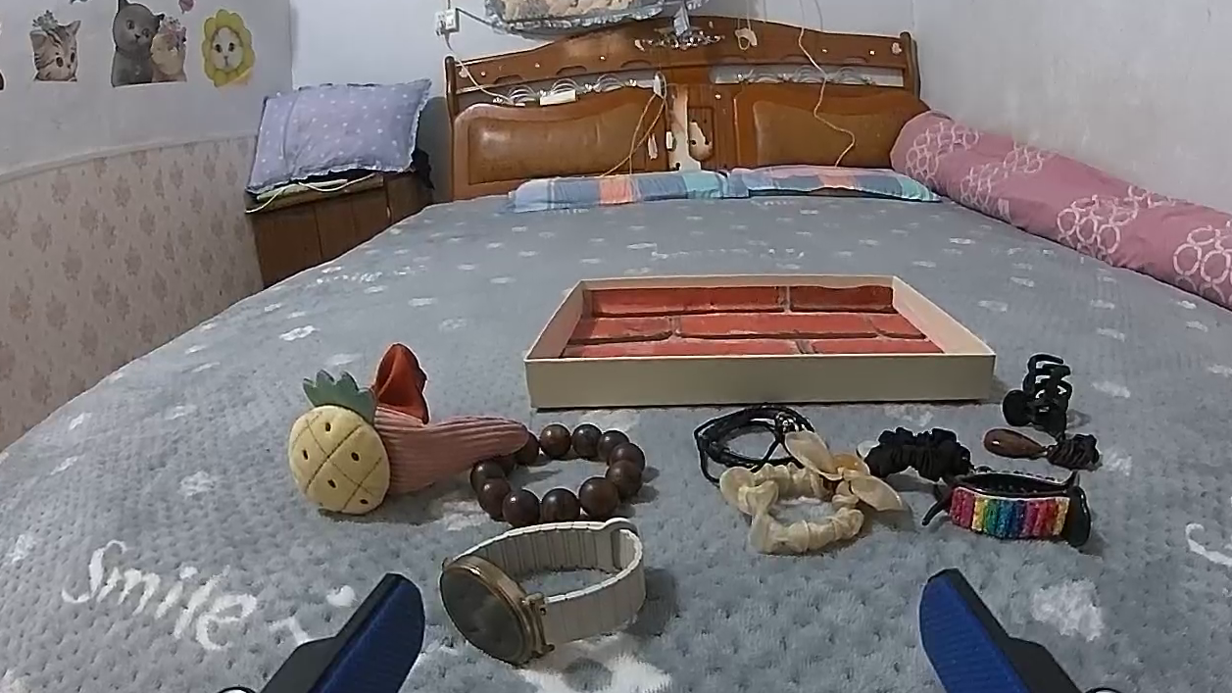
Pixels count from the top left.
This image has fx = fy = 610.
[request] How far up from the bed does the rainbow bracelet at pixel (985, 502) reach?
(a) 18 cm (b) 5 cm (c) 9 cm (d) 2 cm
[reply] (d) 2 cm
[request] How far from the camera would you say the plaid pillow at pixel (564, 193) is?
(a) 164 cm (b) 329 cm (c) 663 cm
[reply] (a) 164 cm
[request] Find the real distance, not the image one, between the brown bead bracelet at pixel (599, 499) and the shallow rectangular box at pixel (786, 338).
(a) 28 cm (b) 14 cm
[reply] (a) 28 cm
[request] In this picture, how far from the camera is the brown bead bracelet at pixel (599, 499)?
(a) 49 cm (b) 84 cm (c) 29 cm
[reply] (c) 29 cm
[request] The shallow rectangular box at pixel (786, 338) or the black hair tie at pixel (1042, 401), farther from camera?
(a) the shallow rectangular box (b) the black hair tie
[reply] (a) the shallow rectangular box
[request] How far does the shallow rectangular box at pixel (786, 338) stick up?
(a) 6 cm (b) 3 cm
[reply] (b) 3 cm
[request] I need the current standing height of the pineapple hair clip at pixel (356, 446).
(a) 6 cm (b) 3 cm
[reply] (a) 6 cm
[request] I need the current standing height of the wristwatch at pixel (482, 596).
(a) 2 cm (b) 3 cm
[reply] (b) 3 cm
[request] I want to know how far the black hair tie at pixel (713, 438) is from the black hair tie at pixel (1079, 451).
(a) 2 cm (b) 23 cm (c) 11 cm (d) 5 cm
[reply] (b) 23 cm
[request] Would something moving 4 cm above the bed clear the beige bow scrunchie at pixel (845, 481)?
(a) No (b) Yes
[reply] (b) Yes
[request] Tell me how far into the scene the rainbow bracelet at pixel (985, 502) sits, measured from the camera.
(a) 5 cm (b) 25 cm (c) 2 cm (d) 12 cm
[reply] (b) 25 cm
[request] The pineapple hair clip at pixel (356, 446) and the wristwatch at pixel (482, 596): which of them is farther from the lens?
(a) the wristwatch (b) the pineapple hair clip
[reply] (b) the pineapple hair clip
